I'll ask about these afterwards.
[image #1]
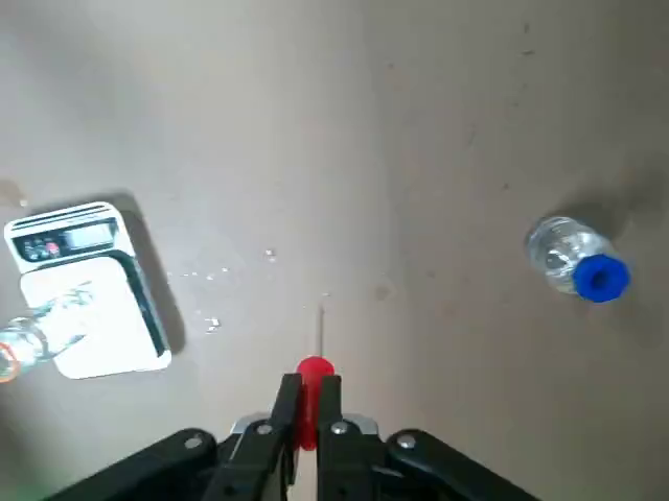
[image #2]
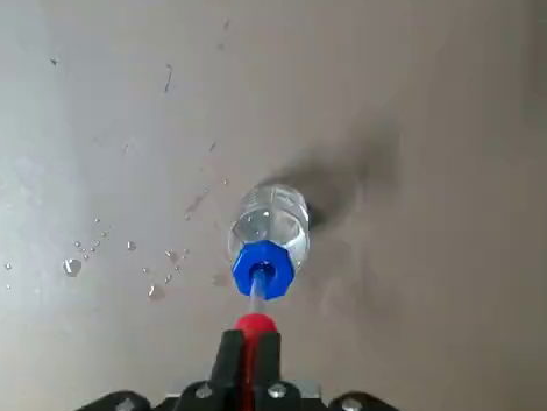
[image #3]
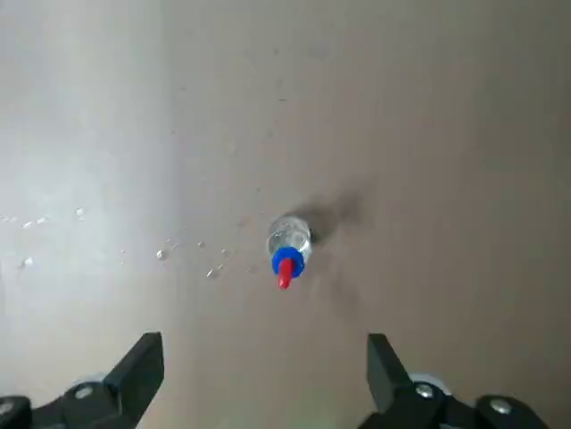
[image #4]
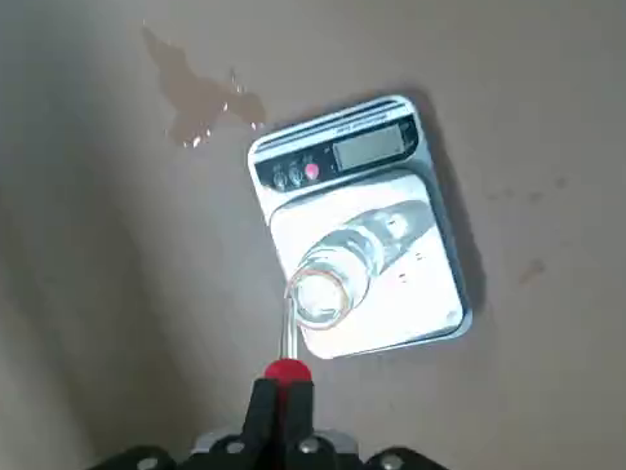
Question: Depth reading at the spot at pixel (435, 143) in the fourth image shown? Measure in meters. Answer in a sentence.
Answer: The spot at pixel (435, 143) in the fourth image shown has a depth from the camera of 0.404 m.

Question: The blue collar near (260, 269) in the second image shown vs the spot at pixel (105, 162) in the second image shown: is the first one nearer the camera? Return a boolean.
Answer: True

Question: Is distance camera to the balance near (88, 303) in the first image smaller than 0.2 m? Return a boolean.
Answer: False

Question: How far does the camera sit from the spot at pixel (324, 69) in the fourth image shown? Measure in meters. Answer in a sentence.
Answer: The distance from the camera to the spot at pixel (324, 69) in the fourth image shown is 0.413 m.

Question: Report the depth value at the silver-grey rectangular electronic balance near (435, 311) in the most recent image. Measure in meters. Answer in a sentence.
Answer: The depth of the silver-grey rectangular electronic balance near (435, 311) in the most recent image is 0.405 m.

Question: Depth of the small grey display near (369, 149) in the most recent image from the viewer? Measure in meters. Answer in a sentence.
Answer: Measured from the camera, the small grey display near (369, 149) in the most recent image is 0.399 m away.

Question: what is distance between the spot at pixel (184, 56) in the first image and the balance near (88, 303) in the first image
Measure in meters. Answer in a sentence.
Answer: In the real scene, the spot at pixel (184, 56) in the first image and the balance near (88, 303) in the first image are separated by 0.286 m, point to point.

